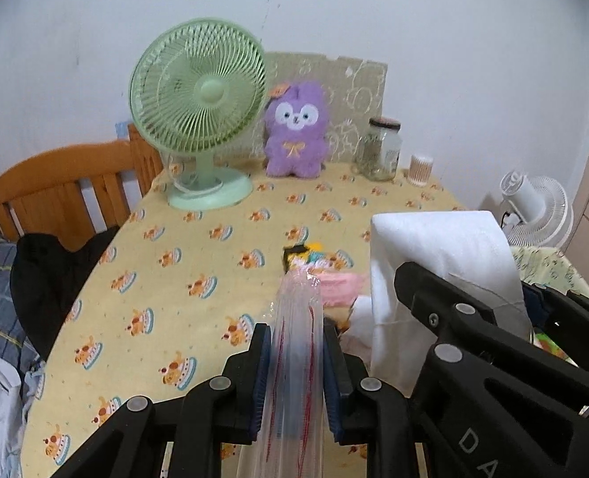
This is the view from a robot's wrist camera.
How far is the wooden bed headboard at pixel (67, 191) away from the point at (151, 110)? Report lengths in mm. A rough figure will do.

578

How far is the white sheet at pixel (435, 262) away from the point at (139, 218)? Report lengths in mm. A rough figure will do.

481

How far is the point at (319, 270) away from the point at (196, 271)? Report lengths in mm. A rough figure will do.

159

